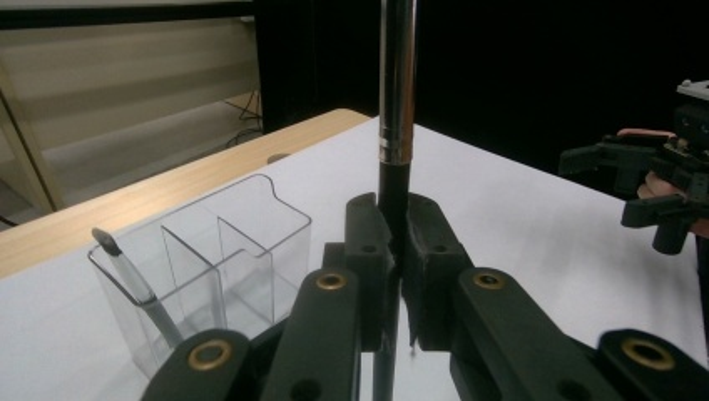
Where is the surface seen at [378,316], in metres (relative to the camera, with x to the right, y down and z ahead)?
(0.005, 0.025, 0.078)

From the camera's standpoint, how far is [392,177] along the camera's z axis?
9.0 centimetres

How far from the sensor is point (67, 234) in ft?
1.222

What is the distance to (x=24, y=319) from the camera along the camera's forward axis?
26.8 cm

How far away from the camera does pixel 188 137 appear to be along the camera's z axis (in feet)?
6.054

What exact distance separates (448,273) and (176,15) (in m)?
1.192

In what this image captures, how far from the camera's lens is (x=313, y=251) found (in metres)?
0.367

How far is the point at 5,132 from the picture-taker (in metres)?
1.095

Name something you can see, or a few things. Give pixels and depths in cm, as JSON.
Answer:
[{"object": "organizer", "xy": [243, 251], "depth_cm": 21.6}, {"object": "thin grey stick", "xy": [126, 269], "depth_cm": 15.9}, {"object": "pen", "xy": [398, 82], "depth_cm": 8.1}]

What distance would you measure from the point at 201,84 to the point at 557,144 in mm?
1444

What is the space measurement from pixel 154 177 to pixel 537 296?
47.0 centimetres

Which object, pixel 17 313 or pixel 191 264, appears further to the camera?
pixel 17 313

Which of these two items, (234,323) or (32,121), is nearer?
(234,323)

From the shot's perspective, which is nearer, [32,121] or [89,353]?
[89,353]

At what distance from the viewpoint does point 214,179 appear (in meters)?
0.487

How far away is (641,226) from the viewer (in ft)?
0.911

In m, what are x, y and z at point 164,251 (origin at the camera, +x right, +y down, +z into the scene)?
(-0.125, 0.033, 0.236)
